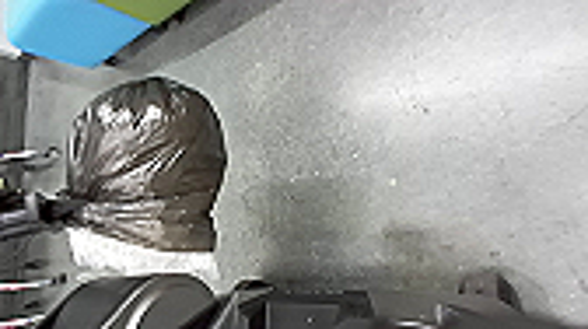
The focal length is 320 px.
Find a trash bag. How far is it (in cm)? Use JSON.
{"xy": [145, 169], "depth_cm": 49.6}
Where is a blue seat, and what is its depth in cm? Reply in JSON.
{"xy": [75, 33], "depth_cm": 126.0}
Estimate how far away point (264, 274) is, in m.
0.930
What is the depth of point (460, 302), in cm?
45.1
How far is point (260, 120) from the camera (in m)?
0.990
